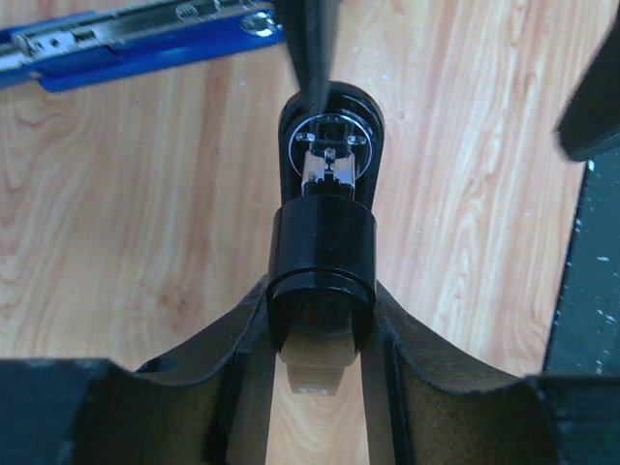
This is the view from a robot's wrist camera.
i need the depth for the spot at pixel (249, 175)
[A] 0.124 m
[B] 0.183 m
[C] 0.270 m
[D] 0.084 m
C
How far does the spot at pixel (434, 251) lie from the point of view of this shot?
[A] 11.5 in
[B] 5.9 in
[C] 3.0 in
A
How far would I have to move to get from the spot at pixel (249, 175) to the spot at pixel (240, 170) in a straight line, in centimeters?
0.7 cm
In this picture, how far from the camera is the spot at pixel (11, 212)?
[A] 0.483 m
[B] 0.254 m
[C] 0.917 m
B
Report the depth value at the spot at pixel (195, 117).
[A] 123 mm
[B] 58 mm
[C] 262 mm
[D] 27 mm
C
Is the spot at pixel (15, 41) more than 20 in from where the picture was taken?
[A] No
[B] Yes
A
